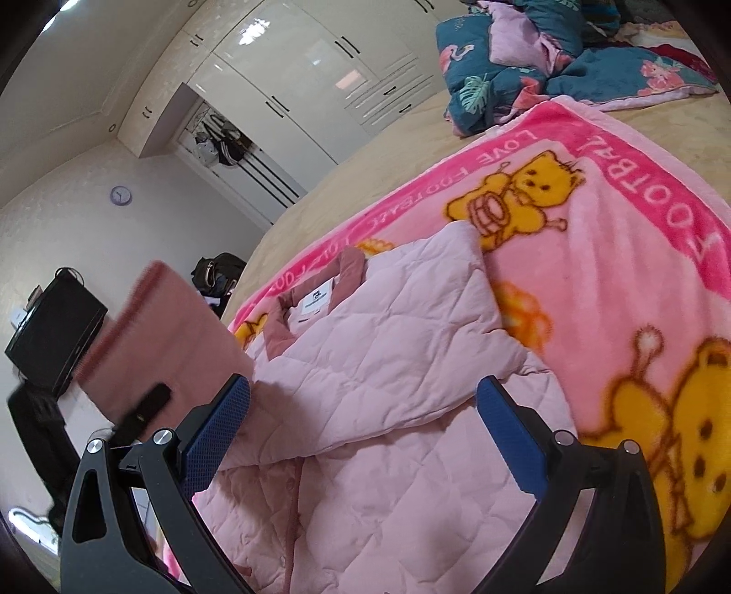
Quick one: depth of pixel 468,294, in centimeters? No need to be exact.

approx. 24 cm

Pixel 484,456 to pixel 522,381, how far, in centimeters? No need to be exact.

approx. 6 cm

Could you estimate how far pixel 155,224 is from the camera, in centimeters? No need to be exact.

approx. 202 cm

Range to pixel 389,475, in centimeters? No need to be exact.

approx. 20 cm

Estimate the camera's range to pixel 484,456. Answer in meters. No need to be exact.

approx. 0.16 m

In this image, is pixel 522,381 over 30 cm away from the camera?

no

